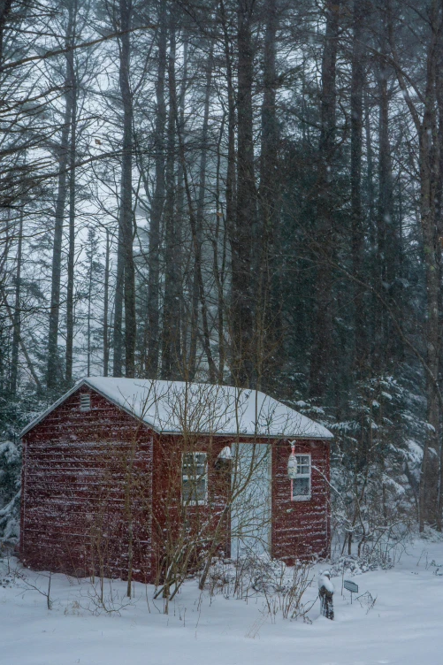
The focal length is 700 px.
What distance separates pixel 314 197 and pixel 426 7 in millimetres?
5982

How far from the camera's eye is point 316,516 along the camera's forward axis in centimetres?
1425

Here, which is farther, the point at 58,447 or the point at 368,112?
the point at 368,112

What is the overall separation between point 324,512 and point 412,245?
547 inches

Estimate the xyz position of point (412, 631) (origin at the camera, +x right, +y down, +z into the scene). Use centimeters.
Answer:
(224, 352, 825)

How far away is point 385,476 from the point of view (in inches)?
621

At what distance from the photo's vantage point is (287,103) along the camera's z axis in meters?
23.4

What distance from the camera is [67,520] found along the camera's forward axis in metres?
13.3

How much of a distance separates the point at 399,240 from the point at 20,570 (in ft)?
53.7

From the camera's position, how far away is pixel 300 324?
868 inches

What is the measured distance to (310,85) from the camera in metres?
23.9

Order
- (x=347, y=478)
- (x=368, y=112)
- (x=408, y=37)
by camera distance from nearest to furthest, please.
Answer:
(x=347, y=478) → (x=408, y=37) → (x=368, y=112)

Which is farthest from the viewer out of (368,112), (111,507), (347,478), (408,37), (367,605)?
(368,112)

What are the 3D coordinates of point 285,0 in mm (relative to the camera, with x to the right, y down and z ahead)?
(1981, -10330, 21875)

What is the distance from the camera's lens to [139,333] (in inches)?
1006

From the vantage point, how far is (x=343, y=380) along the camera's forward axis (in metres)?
22.6

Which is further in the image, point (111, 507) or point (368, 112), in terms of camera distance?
point (368, 112)

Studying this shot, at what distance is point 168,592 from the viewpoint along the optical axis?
30.6ft

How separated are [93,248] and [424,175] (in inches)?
668

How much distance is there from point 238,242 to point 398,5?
7.93 meters

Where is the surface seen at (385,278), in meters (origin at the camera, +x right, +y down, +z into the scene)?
(5.46, -1.81, 23.32)

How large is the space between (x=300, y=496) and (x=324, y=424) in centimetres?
477

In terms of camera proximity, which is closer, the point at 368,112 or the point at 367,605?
the point at 367,605
